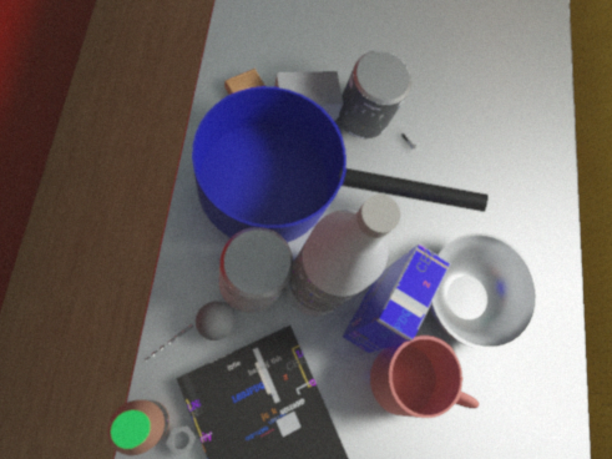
The z-distance from the camera to the pot seen at (287, 165) is 0.752 meters.
Ranking point (485, 80) and the box seen at (398, 301) by depth, the farther comes out as point (485, 80).
Out of the nut seen at (173, 447) and point (202, 72), the one further from the camera is point (202, 72).
Relative to the camera, the can seen at (254, 268) sits at a depth of 0.604 meters.
Measured point to point, point (202, 72) and point (485, 80) are 0.408 meters apart.
